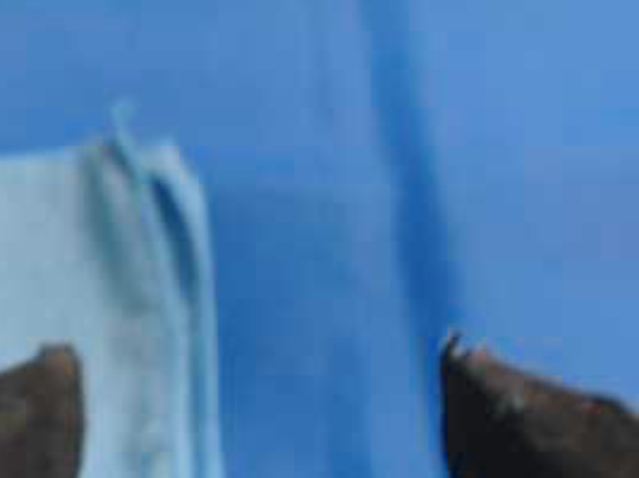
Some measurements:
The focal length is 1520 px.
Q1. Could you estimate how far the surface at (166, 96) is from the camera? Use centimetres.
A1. 49.4 centimetres

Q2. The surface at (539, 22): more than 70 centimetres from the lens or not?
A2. no

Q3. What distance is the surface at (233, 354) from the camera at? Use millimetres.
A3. 430 millimetres

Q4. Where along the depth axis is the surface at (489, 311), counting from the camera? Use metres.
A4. 0.449 metres

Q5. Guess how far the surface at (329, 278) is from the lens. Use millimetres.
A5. 451 millimetres

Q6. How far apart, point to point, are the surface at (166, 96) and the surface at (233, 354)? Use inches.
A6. 4.1 inches

